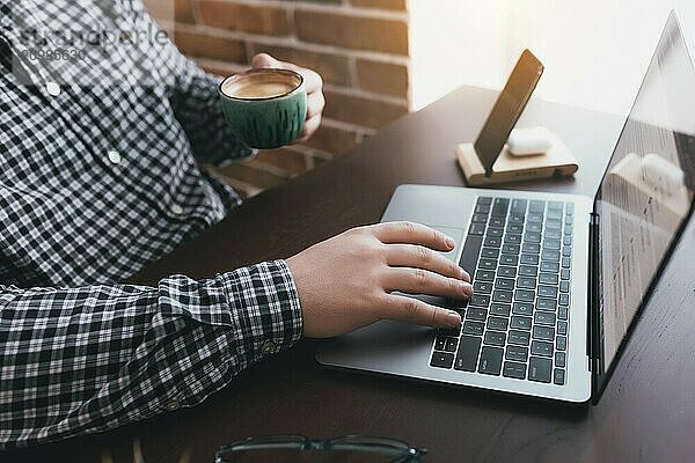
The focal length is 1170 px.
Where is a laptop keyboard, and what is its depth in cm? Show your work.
Position in the image: (513, 292)
Edge pixels: (499, 375), (529, 201)
Span in the image = sqrt((529 - 499)^2 + (375 - 201)^2) = 177 px
Actual span ≈ 22.9 cm
Distance from the camera = focal length * actual span / span in the image = 1170 * 22.9 / 177 = 151.4 cm
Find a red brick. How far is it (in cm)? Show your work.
Position in the image: (352, 31)
Edge pixels: (294, 22), (407, 39)
Span in the image = sqrt((407 - 294)^2 + (39 - 22)^2) = 114 px
Actual span ≈ 23.5 cm
Distance from the camera = focal length * actual span / span in the image = 1170 * 23.5 / 114 = 241.2 cm
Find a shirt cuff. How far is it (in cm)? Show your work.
Position in the image: (264, 307)
Edge pixels: (254, 265), (276, 352)
Span in the image = sqrt((276 - 254)^2 + (352 - 265)^2) = 90 px
Actual span ≈ 11.2 cm
Distance from the camera = focal length * actual span / span in the image = 1170 * 11.2 / 90 = 145.6 cm
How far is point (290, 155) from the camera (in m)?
2.75
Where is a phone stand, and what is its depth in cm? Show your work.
Position in the image: (517, 164)
Edge pixels: (461, 168), (577, 162)
Span in the image = sqrt((577 - 461)^2 + (168 - 162)^2) = 116 px
Actual span ≈ 17.7 cm
Distance from the camera = focal length * actual span / span in the image = 1170 * 17.7 / 116 = 178.5 cm
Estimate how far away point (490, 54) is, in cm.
229.6
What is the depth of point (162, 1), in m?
2.74
